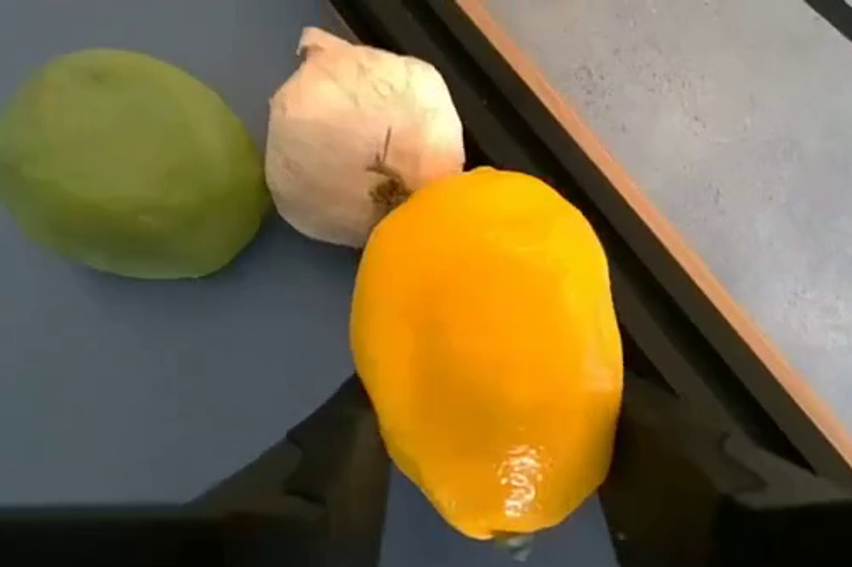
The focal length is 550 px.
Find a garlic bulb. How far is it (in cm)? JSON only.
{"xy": [362, 143], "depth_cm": 10.4}
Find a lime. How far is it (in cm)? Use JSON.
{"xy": [127, 164], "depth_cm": 10.3}
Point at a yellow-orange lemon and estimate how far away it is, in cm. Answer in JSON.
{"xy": [484, 344], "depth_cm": 8.1}
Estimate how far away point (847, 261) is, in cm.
104.7
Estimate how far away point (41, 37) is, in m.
0.157
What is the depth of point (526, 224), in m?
0.085
